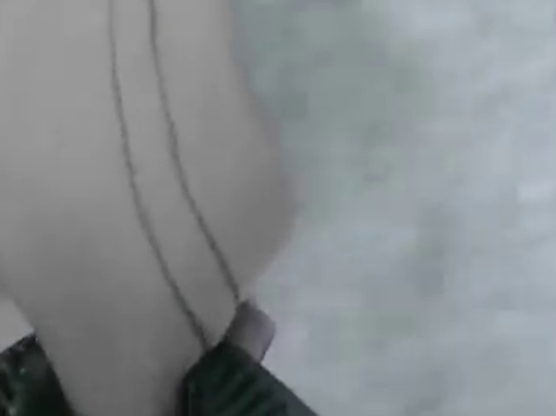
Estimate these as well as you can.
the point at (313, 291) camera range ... 21.3cm
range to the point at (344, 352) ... 21.6cm
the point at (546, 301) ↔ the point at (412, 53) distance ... 7.7cm
